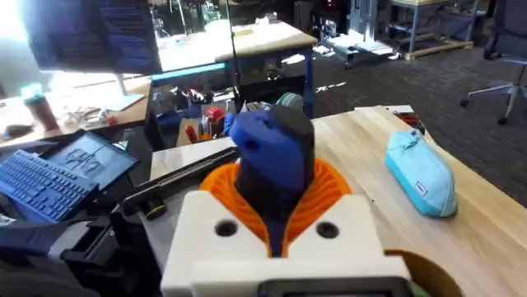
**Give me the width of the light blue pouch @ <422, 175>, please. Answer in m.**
0.106 m

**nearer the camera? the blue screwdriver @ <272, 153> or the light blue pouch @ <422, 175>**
the blue screwdriver

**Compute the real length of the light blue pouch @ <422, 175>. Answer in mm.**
231 mm

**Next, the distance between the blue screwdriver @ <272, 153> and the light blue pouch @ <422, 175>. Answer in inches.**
23.1 in

